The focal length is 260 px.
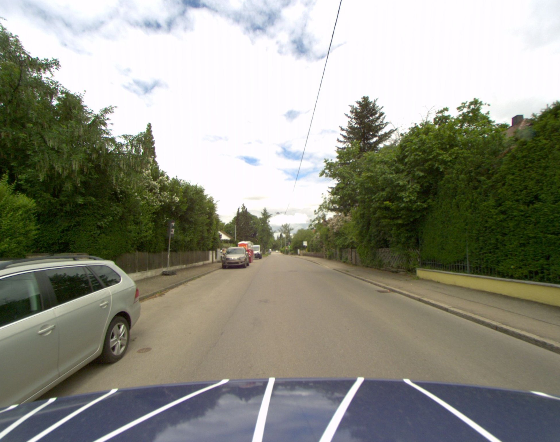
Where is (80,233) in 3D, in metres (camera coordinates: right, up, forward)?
(-6.17, -0.40, 7.88)

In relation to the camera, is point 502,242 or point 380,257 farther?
point 380,257

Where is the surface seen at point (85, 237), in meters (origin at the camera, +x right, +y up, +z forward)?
(-6.06, -0.53, 7.94)

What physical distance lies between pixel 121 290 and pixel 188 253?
14.7 meters

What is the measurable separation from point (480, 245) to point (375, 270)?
7813 millimetres

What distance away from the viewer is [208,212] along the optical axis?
22057 mm

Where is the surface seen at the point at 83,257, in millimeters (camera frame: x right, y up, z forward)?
(-6150, -1139, 7922)

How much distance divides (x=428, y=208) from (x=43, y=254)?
44.2ft

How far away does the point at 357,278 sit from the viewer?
12739 mm

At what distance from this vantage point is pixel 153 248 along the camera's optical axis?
12430 millimetres

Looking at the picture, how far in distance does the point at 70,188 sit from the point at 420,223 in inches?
480

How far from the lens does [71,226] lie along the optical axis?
780 centimetres

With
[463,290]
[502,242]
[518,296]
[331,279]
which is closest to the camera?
[518,296]

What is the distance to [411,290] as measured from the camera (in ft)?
29.1

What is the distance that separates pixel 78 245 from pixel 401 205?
11.8m

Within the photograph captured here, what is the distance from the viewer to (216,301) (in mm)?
7875

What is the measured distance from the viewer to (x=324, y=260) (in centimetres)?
2790

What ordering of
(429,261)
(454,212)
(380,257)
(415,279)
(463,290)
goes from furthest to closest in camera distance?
(380,257) → (415,279) → (429,261) → (454,212) → (463,290)

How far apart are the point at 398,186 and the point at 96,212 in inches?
434

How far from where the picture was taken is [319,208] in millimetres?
44406

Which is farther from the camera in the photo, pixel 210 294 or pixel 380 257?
pixel 380 257

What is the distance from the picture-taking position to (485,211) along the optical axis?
760 centimetres

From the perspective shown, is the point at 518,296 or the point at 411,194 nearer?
the point at 518,296
